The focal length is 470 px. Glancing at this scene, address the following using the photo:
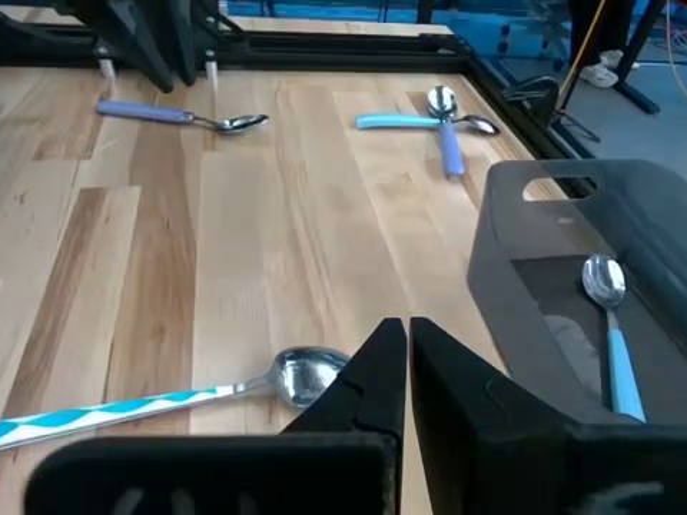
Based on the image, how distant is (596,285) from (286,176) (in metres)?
0.254

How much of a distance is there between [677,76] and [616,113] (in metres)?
0.995

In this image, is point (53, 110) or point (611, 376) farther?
point (53, 110)

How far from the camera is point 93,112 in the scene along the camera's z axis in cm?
44.6

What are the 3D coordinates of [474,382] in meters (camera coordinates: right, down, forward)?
(0.020, 0.019, 0.071)

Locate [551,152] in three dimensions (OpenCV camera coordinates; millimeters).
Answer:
(202, -102, 440)

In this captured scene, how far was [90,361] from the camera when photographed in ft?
0.848

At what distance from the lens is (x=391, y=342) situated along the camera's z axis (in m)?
0.088

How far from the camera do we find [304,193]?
0.384 meters

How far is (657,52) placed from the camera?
10.493 feet

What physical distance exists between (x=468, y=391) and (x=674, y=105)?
3480 millimetres

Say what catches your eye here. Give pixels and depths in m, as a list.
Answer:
- blue-handled spoon (613,351): 0.280 m
- purple-handled spoon (176,115): 0.441 m
- blue-and-white striped handle (156,401): 0.236 m

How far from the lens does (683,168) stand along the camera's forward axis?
7.266ft

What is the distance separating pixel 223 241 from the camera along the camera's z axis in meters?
0.335

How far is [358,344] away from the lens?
0.923 feet

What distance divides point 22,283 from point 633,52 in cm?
339.5

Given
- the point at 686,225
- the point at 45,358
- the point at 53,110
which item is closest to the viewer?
the point at 45,358

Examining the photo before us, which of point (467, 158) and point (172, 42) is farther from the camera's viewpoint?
point (467, 158)
